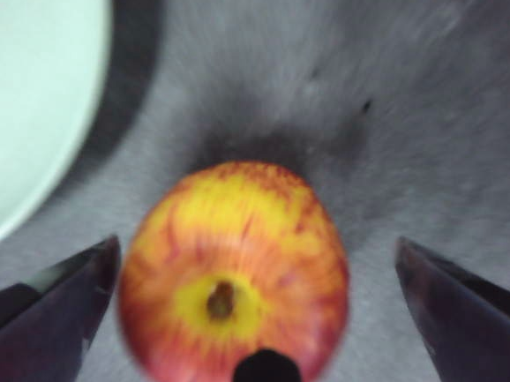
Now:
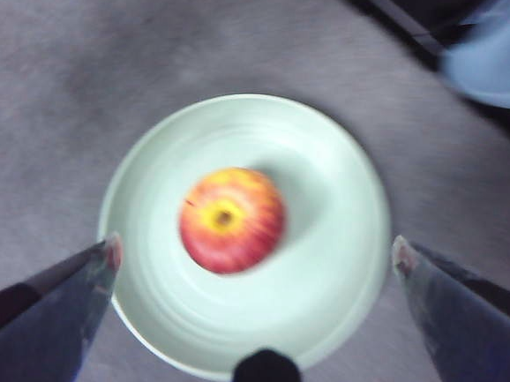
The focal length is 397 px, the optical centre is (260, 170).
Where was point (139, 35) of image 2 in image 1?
out of view
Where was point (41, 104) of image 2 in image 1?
out of view
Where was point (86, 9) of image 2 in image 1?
out of view
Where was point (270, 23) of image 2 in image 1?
out of view
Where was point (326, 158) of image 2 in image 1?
out of view
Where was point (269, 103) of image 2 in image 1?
out of view
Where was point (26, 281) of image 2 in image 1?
on the gripper
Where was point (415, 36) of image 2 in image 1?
out of view
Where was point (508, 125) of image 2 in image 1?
out of view
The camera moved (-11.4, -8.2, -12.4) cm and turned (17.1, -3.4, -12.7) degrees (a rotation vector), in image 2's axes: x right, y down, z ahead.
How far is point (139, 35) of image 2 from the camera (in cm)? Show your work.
Same point in image 1: out of view, so can't triangulate
Depth ≈ 32.3 cm
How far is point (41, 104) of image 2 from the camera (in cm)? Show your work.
Same point in image 1: out of view, so can't triangulate
Depth ≈ 31.8 cm
